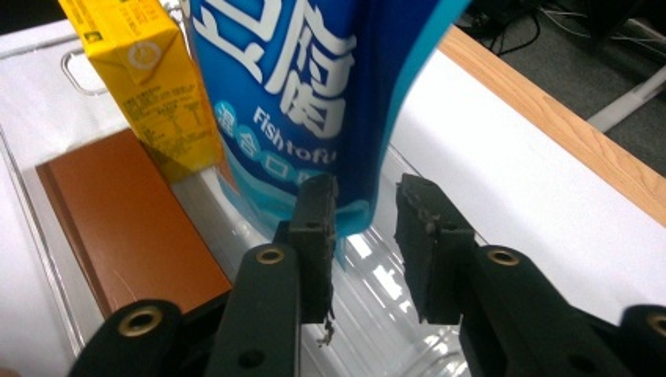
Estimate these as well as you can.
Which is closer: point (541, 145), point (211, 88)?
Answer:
point (211, 88)
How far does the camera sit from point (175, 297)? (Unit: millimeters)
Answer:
144
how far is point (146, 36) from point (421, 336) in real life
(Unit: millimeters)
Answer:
214
